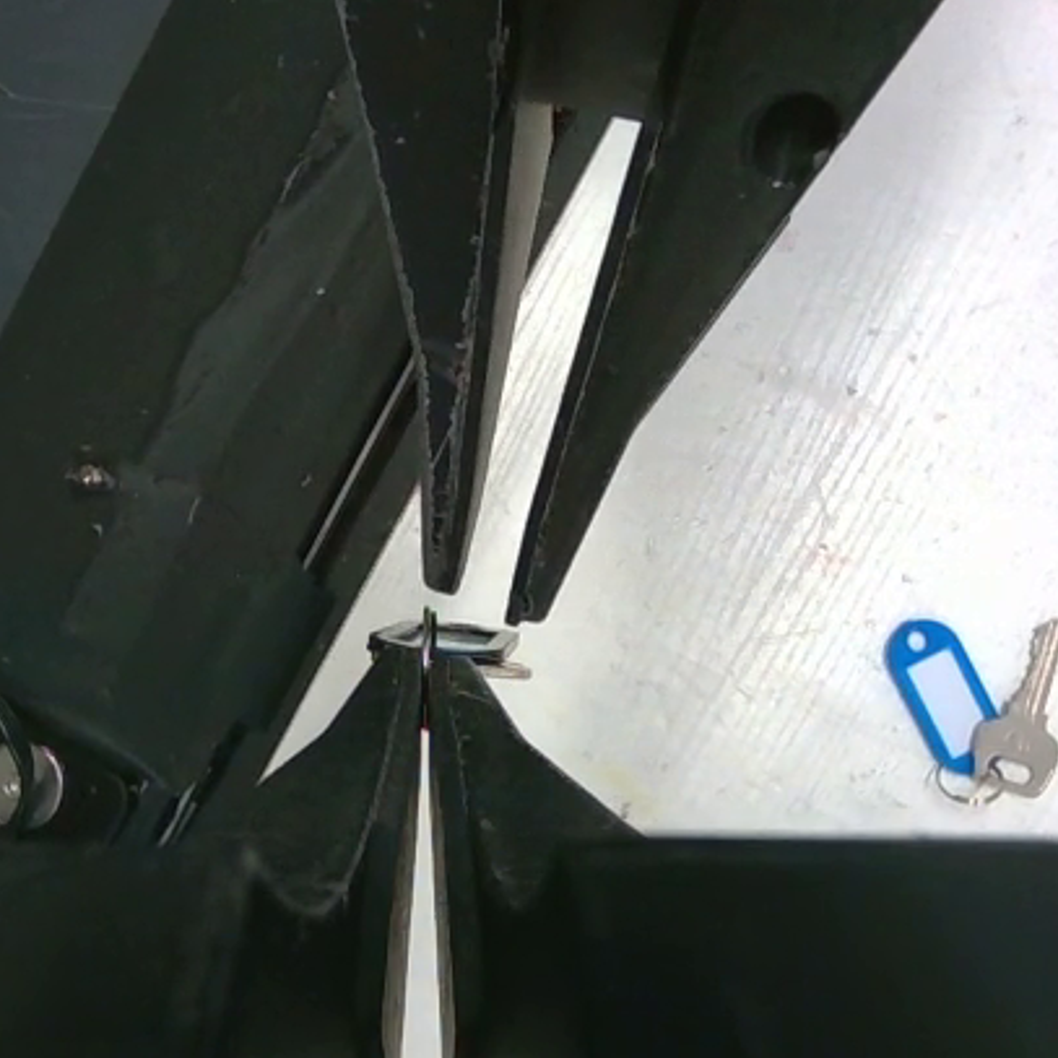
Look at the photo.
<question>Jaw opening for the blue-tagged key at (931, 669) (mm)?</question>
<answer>22 millimeters.</answer>
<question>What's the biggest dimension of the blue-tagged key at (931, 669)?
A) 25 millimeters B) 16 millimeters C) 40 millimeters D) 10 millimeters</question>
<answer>C</answer>
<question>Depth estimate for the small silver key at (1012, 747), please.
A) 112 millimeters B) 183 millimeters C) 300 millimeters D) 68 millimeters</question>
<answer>C</answer>
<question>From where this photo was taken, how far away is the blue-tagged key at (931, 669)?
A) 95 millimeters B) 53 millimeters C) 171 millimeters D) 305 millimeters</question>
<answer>D</answer>
